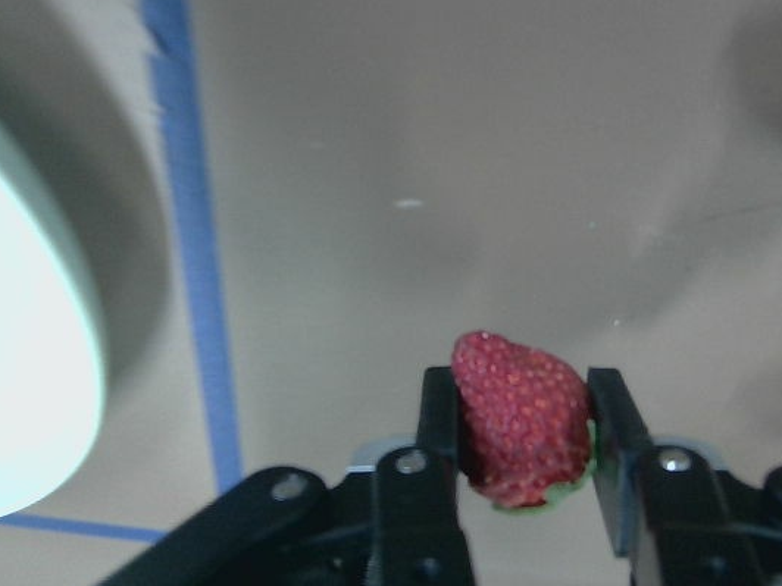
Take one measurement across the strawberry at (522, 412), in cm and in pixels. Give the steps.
True size ≈ 3.2 cm
Edges: (516, 344), (531, 507)
Size in pixels = √((531 - 516)² + (507 - 344)²) = 164 px
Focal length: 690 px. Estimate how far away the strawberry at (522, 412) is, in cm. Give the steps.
Distance from the camera = focal length · true size / size in pixels = 690 · 3.2 / 164 = 13.5 cm
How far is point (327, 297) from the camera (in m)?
0.175
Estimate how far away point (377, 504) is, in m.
0.099
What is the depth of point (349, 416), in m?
0.203
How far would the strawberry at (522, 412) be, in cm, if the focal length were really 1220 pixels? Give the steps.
Distance from the camera = focal length · true size / size in pixels = 1220 · 3.2 / 164 = 23.8 cm
